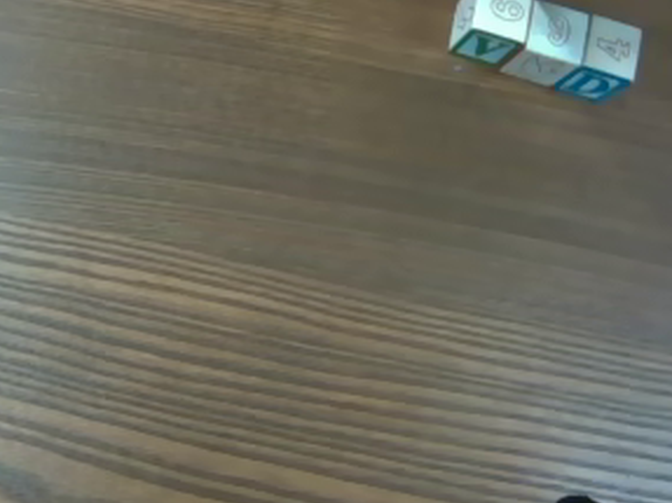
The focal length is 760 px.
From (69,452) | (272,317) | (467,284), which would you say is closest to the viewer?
(69,452)

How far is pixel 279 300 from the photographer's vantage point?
386 mm

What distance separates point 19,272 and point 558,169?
0.291m

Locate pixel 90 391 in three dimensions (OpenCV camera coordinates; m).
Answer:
(-0.118, 0.068, 0.351)

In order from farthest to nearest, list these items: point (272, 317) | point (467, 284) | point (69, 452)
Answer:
1. point (467, 284)
2. point (272, 317)
3. point (69, 452)

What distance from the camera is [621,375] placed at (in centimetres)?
43.0

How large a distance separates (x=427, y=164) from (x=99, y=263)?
0.181 meters

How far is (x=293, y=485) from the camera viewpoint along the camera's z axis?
0.370 m

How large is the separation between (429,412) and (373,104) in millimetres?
164

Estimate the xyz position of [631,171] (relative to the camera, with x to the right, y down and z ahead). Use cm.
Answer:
(15.7, -4.3, 45.5)

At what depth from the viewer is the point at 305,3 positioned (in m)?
0.422

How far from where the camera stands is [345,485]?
377 millimetres

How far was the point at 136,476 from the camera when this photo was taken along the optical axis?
1.146 ft

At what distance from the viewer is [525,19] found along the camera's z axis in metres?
0.421

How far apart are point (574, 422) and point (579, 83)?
180mm

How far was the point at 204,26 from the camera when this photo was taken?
1.324 ft

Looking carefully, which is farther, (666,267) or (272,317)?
(666,267)

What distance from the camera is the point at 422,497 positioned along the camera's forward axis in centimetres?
38.7

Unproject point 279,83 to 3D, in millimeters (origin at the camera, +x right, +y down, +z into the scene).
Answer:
(-31, -90, 409)

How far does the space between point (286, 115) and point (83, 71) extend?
109 millimetres

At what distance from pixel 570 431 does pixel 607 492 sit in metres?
0.035

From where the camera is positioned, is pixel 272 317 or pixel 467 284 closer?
pixel 272 317

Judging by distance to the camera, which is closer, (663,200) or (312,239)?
(312,239)
